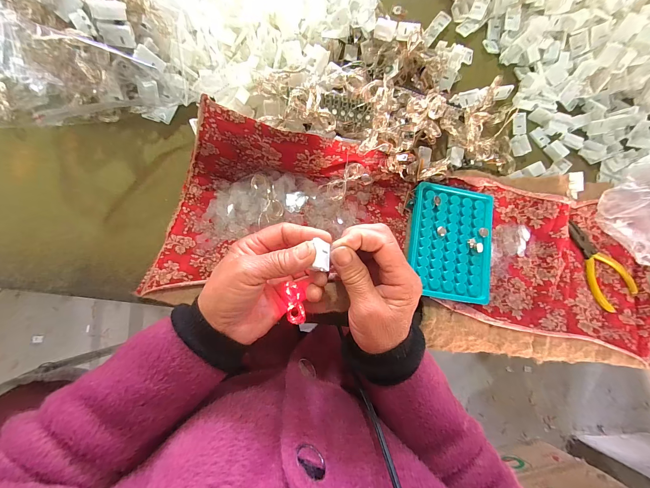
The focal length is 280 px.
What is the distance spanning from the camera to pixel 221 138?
0.905ft

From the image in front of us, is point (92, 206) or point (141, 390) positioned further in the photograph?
point (92, 206)

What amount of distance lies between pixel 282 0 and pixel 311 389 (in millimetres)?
446

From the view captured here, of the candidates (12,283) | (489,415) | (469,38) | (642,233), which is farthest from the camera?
(489,415)

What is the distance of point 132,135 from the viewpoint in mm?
324

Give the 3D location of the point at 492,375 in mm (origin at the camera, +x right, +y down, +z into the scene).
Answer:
(625, 490, 1036)

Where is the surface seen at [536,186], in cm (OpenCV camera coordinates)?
(27.1, -7.3, 35.6)

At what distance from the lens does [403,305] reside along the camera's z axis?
0.778 feet

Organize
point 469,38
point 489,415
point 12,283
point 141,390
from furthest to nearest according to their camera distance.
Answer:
point 489,415 > point 469,38 > point 12,283 > point 141,390

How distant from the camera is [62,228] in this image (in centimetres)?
29.8

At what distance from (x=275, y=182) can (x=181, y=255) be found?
131mm

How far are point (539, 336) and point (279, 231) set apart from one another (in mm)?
337

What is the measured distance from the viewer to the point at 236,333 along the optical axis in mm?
240

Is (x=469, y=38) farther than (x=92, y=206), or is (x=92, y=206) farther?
(x=469, y=38)

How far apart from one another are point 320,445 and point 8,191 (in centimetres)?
42.0

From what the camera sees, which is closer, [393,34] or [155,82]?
[155,82]

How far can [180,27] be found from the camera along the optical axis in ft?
0.969

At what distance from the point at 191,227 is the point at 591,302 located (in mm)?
501

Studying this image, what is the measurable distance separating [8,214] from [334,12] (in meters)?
0.436

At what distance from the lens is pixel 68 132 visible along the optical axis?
0.314 meters

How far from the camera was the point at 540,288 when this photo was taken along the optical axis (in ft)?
1.148

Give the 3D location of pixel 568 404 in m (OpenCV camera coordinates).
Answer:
(0.920, 0.609, 1.050)

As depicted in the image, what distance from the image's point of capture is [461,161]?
1.176 feet
